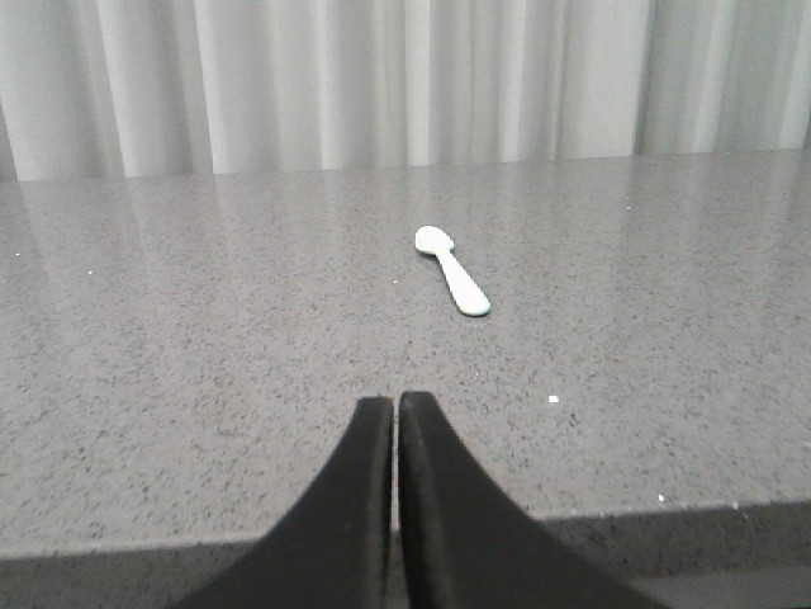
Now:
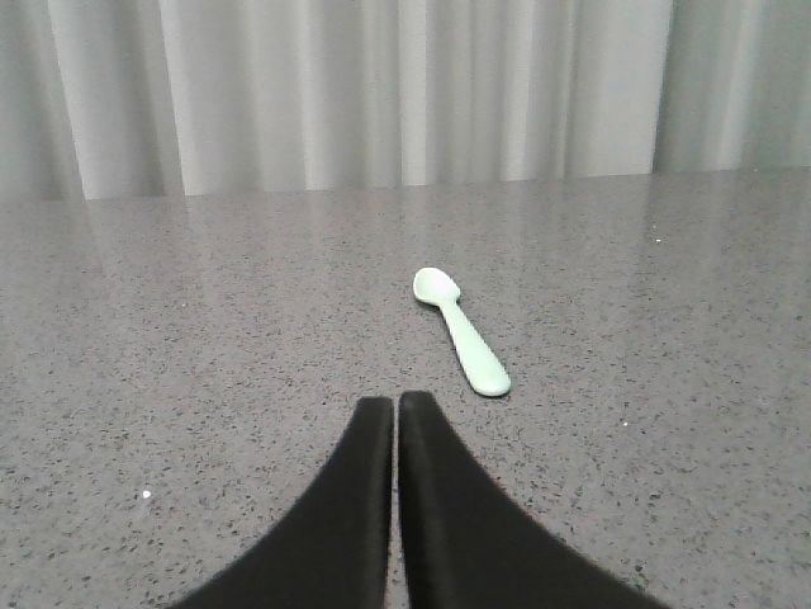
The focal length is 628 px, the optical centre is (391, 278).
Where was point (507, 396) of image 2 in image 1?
[487, 315]
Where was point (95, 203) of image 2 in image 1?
[134, 180]
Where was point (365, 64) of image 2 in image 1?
[375, 56]
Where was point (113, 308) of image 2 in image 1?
[165, 258]
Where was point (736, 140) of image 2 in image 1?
[710, 125]
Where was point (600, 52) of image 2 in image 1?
[586, 46]
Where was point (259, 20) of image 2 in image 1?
[280, 17]
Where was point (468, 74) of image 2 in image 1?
[467, 65]
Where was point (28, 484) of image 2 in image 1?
[119, 369]
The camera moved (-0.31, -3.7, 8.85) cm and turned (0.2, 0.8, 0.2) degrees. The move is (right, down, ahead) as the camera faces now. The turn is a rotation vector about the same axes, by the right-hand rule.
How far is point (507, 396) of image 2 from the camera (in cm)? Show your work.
In image 1: (487, 315)
Lens distortion: small
Without the rotation = (487, 315) rotated by (-0.2, -0.8, -0.2) degrees = (478, 317)
Shift in y = 317 - 396 = -79 px
Pixels from centre = 317 - 278 = 39 px
Depth = (focal length * move down - pixels from centre * move ahead) / shift = (628 * (-3.7) - 39 * 8.85) / (-79) = (-2323.6 - 345.15) / (-79) = -2668.75 / (-79) = 33.8 cm
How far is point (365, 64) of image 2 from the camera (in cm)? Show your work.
In image 1: (375, 56)
Lens distortion: small
Without the rotation = (375, 56) rotated by (-0.2, -0.8, -0.2) degrees = (365, 58)
Shift in y = 58 - 64 = -6 px, too small to triangulate
Depth: about 77.1 cm
